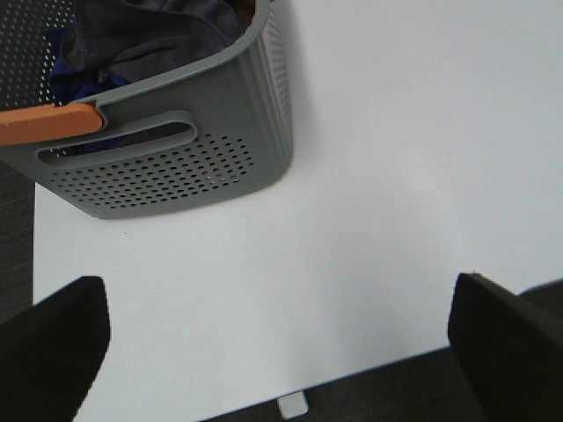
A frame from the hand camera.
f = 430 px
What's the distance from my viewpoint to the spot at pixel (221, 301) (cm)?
39.9cm, roughly.

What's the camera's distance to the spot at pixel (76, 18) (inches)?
It's roughly 15.8in from the lens.

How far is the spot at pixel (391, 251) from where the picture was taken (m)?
Estimated at 0.388m.

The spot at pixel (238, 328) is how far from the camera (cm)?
It's about 38.5cm away.

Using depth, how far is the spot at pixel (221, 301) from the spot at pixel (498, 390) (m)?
Best guess: 0.321m.

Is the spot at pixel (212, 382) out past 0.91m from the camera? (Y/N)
N.

